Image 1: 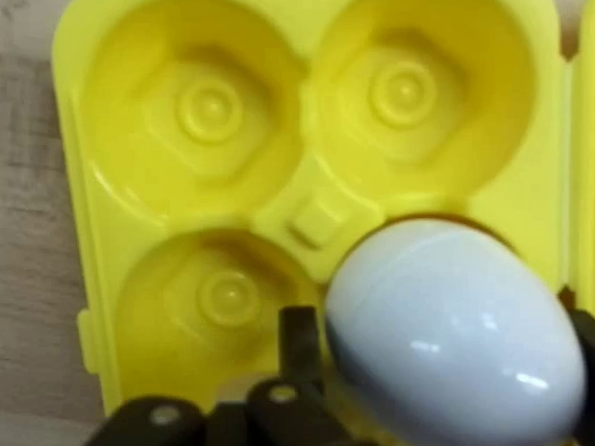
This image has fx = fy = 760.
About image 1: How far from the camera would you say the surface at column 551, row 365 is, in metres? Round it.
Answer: ~0.14 m
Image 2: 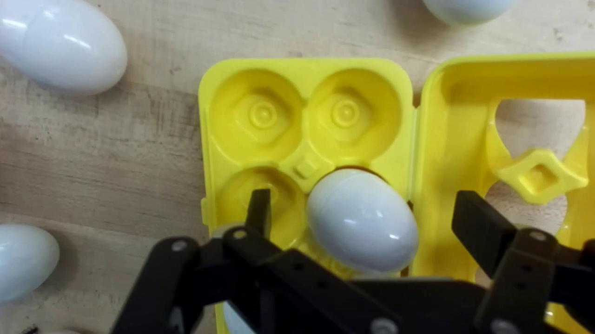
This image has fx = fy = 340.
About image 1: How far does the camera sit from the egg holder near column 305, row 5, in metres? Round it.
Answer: ~0.16 m
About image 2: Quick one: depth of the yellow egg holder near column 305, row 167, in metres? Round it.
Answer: ~0.17 m
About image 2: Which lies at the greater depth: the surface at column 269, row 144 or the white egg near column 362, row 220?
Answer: The surface at column 269, row 144
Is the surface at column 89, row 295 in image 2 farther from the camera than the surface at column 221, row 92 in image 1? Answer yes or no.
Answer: Yes
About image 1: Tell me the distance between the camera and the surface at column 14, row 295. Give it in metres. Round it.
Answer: ~0.20 m
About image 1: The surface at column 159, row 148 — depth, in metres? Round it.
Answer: ~0.18 m
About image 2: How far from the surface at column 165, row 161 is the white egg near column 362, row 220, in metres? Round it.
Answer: ~0.12 m
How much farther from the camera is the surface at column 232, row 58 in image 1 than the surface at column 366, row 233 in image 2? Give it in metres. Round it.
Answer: 0.03 m
